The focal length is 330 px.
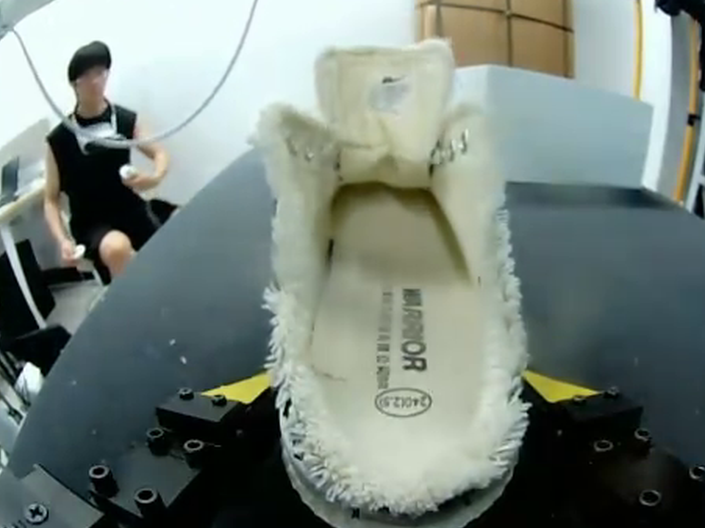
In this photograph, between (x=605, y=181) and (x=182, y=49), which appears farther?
(x=182, y=49)

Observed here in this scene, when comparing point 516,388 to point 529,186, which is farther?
point 529,186

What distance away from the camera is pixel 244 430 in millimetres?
79

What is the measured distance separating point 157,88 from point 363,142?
1781 mm

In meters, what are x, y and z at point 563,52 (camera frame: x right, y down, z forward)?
(1.002, -1.071, 1.145)

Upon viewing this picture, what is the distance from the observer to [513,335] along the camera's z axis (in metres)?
0.080

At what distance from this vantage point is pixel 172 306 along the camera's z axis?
18.4 cm

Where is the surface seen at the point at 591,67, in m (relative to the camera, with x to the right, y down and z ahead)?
(1.288, -1.120, 1.246)

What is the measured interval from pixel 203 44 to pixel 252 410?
1757 mm

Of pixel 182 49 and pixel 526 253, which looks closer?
pixel 526 253

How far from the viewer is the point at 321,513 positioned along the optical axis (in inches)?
2.85

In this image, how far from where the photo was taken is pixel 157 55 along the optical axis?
1237mm

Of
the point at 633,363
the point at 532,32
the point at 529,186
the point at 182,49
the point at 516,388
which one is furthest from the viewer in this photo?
the point at 182,49

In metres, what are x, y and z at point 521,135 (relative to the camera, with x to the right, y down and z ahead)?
(0.197, -0.156, 0.337)

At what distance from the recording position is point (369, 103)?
15.9 centimetres

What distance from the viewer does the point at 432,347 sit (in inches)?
4.58

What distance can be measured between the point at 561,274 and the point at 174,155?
6.010ft

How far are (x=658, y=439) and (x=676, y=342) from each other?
0.248 ft

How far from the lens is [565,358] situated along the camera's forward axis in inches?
4.92

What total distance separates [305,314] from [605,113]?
454 mm

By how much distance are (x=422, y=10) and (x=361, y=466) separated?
1603mm

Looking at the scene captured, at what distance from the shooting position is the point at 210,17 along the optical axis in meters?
1.171

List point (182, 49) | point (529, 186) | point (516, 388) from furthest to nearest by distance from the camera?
point (182, 49), point (529, 186), point (516, 388)
